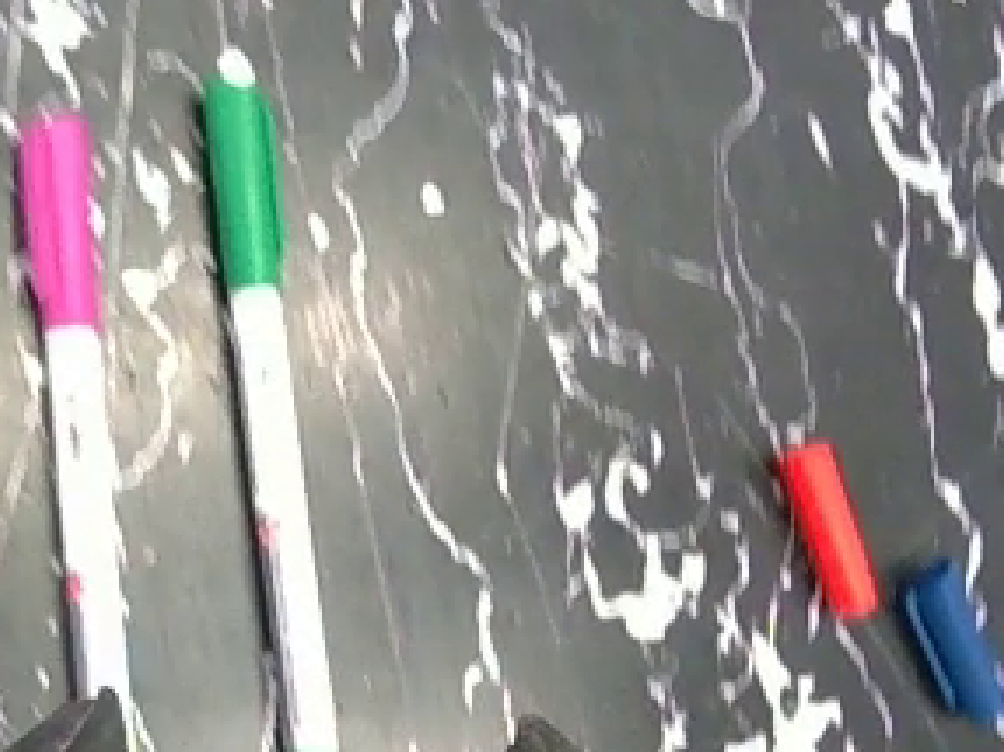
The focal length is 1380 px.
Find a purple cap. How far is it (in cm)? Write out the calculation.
Pixel: (54, 148)
Edge pixels: (52, 117), (66, 326)
Span in pixels = √((66 − 52)² + (326 − 117)²) = 209 px
Actual span ≈ 3.9 cm
Depth = focal length × actual span / span in pixels = 1380 × 3.9 / 209 = 25.8 cm
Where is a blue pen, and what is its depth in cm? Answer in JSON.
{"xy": [932, 599], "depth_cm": 32.8}
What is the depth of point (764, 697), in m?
0.323
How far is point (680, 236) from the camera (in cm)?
31.1
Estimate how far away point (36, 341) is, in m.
0.264
